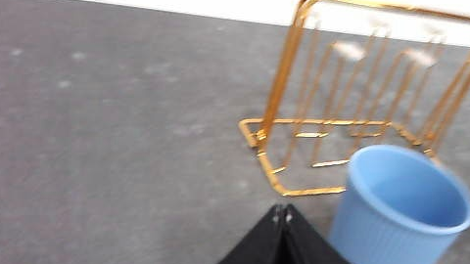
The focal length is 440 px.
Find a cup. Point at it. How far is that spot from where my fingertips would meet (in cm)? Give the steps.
Where the fingertips would meet: at (282, 219), depth: about 13.3 cm
Cup: at (404, 207), depth: about 33.2 cm
Ahead = object depth - fingertip depth = 33.2 - 13.3 = 19.9 cm
Right of the fingertips: about 9.1 cm
Down from the fingertips: about 3.2 cm
Total distance = sqrt(ahead^2 + right^2 + down^2) = sqrt(19.9^2 + 9.1^2 + 3.2^2) = 22.1 cm
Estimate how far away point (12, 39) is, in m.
0.529
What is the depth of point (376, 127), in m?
0.594
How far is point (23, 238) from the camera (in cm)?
30.5
